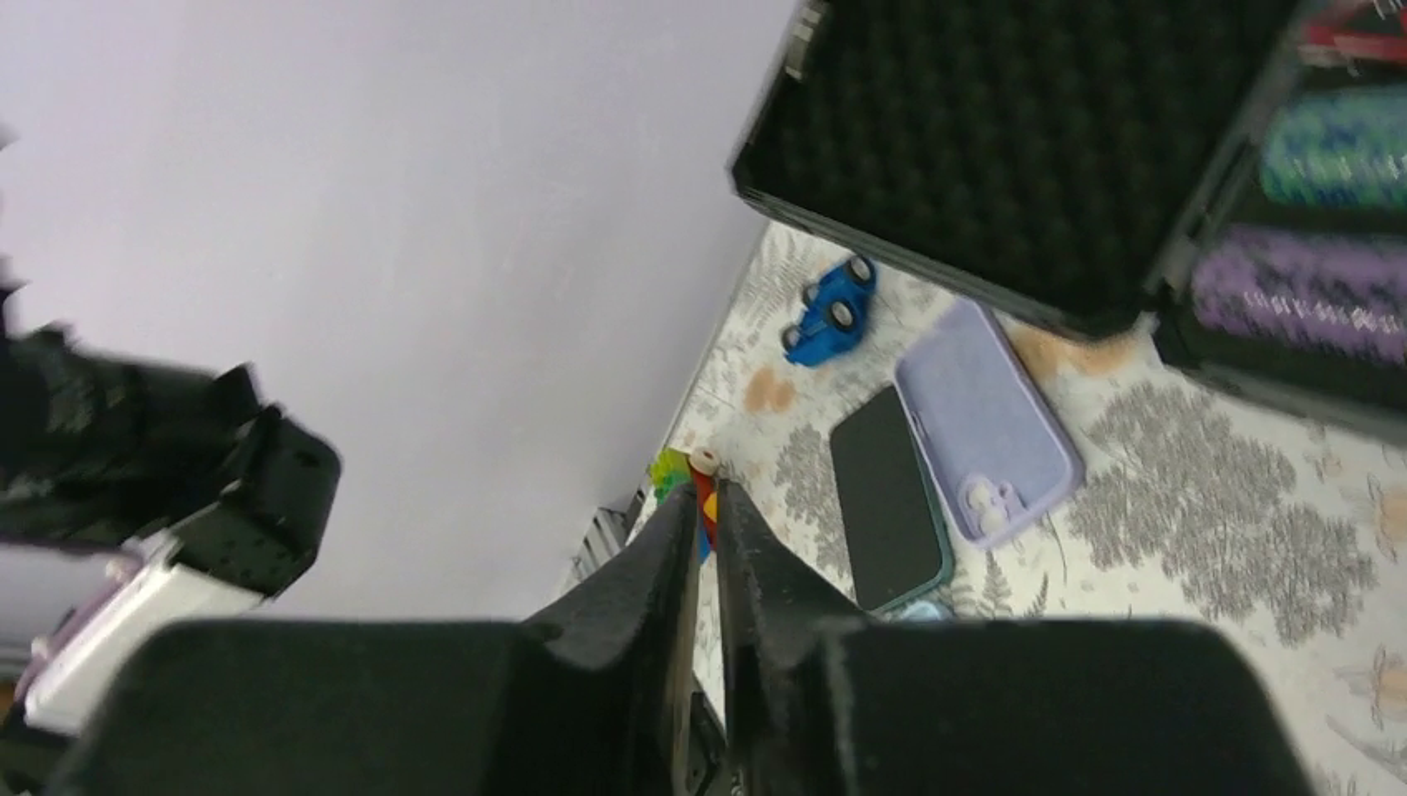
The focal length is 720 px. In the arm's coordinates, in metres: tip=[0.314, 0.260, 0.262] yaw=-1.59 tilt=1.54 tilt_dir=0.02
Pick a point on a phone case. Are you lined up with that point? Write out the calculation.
Phone case: pixel (999, 455)
Going straight down, the gripper lands at: (1292, 683)
Offset right in the picture ≈ -0.081 m
Offset up in the picture ≈ 0.140 m
Picture right, in the arm's axes = (cos(yaw), sin(yaw)) = (cos(-1.59), sin(-1.59)) = (-0.019, -1.000)
Picture up, in the arm's axes = (-sin(yaw), cos(yaw)) = (1.000, -0.019)
Move = offset right × picture right + offset up × picture up = -0.081 × (-0.019, -1.000) + 0.140 × (1.000, -0.019) = (0.142, 0.078) m
Target = tip + move = (0.314, 0.260) + (0.142, 0.078) = (0.456, 0.338) m
Distance to move = √(0.142² + 0.078²) = 0.162 m
Lined up (within 0.02 m)? 0.162 ≥ 0.02, so no
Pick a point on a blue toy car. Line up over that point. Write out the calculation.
Blue toy car: pixel (828, 332)
Going straight down, the gripper lands at: (1292, 683)
Offset right in the picture ≈ -0.158 m
Offset up in the picture ≈ 0.273 m
Picture right, in the arm's axes = (cos(yaw), sin(yaw)) = (cos(-1.59), sin(-1.59)) = (-0.019, -1.000)
Picture up, in the arm's axes = (-sin(yaw), cos(yaw)) = (1.000, -0.019)
Move = offset right × picture right + offset up × picture up = -0.158 × (-0.019, -1.000) + 0.273 × (1.000, -0.019) = (0.276, 0.153) m
Target = tip + move = (0.314, 0.260) + (0.276, 0.153) = (0.590, 0.413) m
Distance to move = √(0.276² + 0.153²) = 0.316 m
Lined up before moving (within 0.02 m)? 0.316 ≥ 0.02, so no
